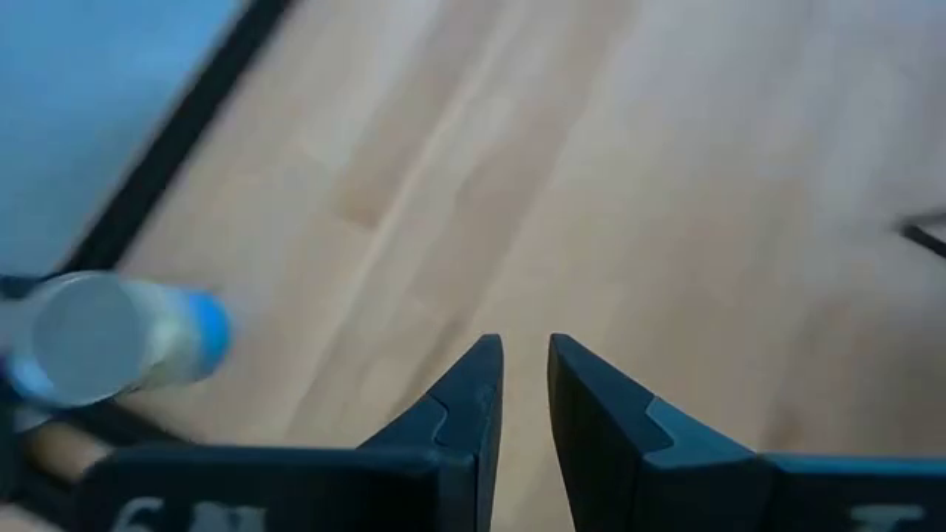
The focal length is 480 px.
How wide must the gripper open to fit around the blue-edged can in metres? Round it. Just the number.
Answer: 0.06
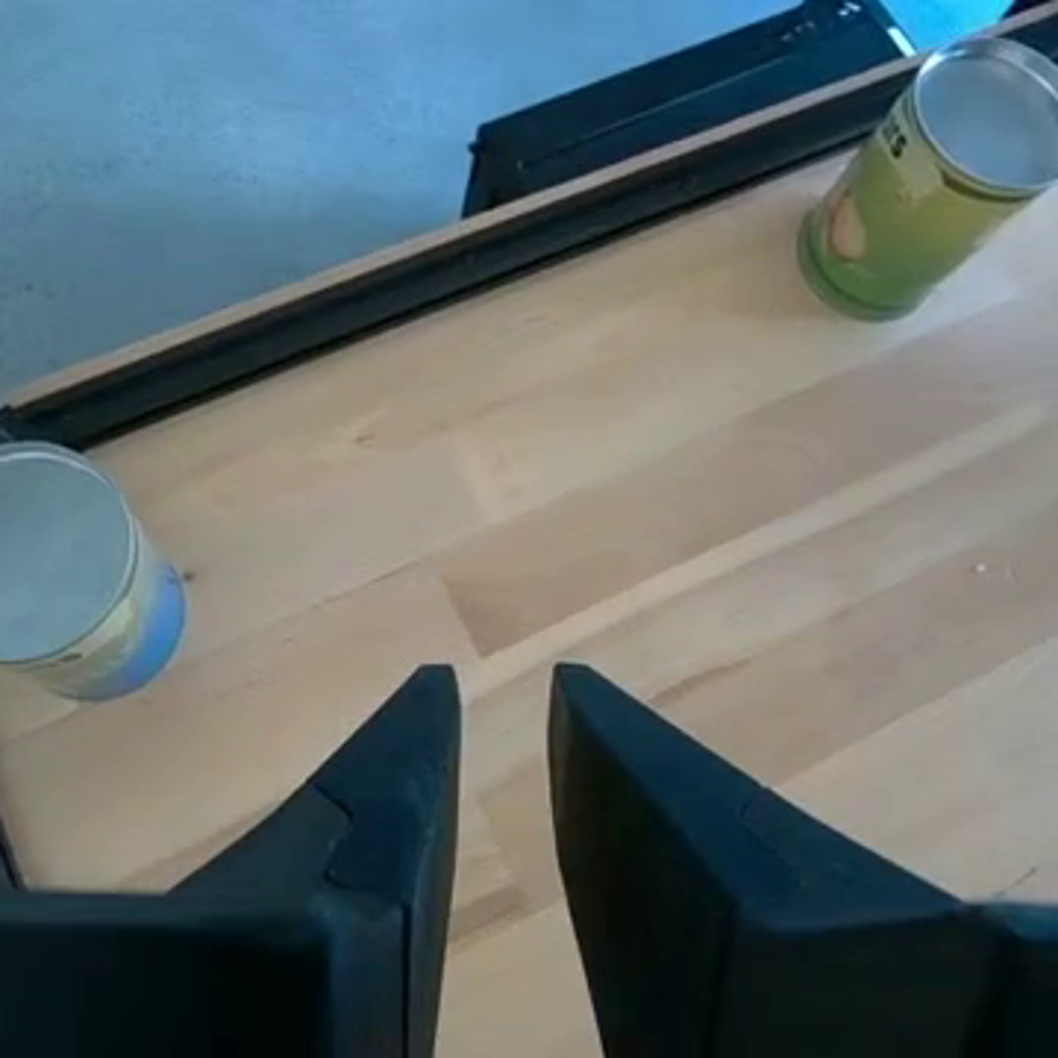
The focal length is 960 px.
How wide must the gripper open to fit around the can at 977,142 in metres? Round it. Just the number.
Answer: 0.06
